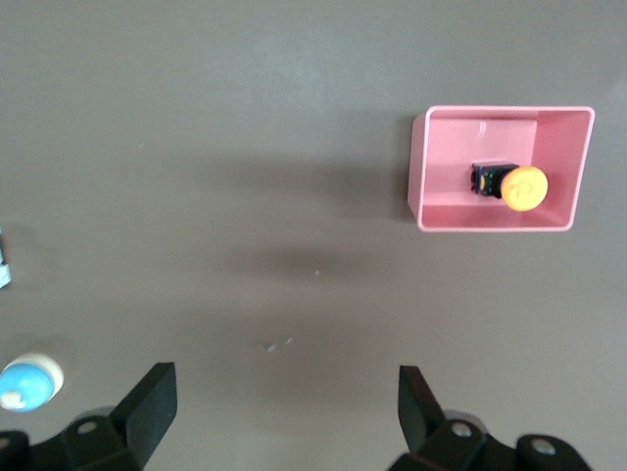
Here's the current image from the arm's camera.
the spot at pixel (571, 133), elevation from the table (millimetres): 54
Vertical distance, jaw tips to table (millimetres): 260
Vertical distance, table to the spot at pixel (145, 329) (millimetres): 0
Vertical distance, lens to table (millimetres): 401
